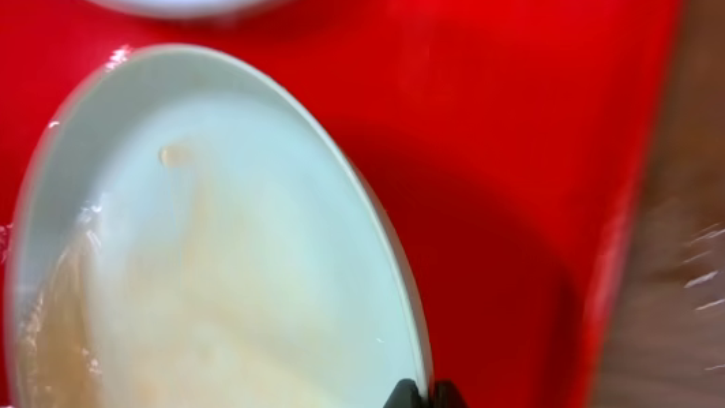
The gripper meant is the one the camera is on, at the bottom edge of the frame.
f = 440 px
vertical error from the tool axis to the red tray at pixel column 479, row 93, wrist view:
5.1 centimetres up
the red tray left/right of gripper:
Right
